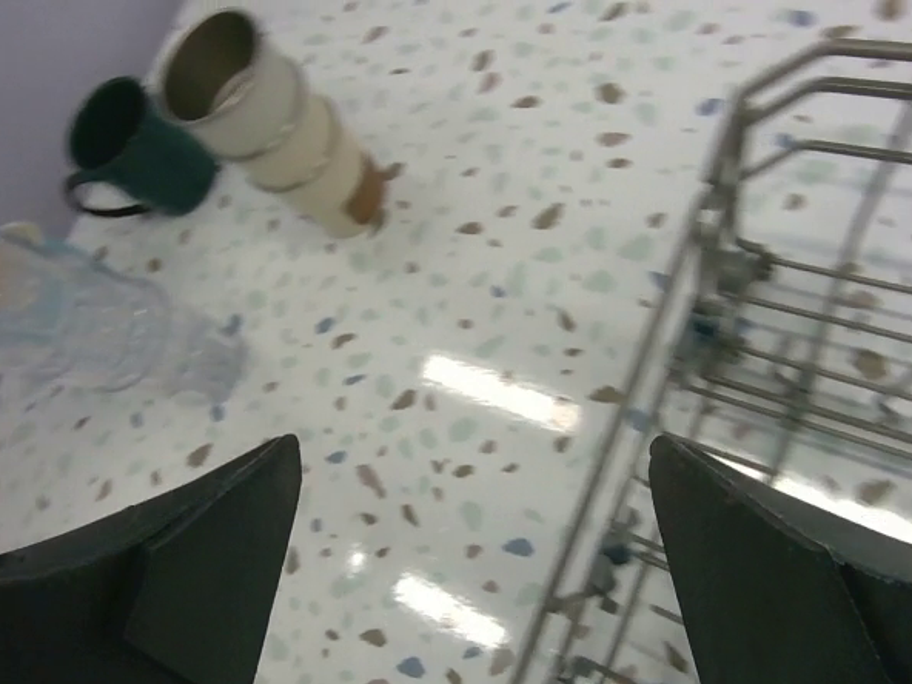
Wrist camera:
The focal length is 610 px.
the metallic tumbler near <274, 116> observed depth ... 355 millimetres.
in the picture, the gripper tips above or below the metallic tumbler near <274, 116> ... Below.
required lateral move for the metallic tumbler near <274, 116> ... Left.
